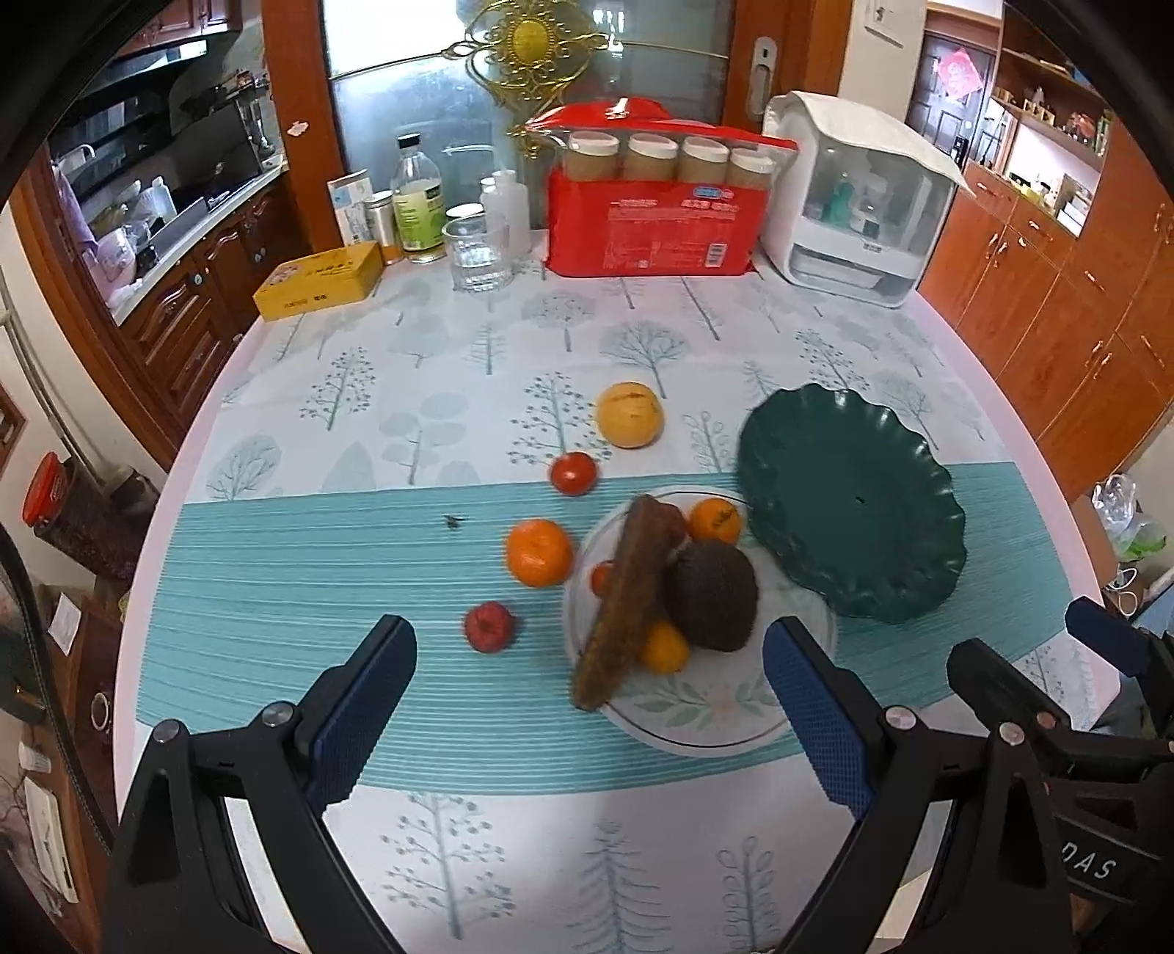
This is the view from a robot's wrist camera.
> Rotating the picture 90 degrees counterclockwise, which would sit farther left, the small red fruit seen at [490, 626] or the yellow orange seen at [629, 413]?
The yellow orange
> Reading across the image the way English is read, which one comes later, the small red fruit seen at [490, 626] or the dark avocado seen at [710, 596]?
The dark avocado
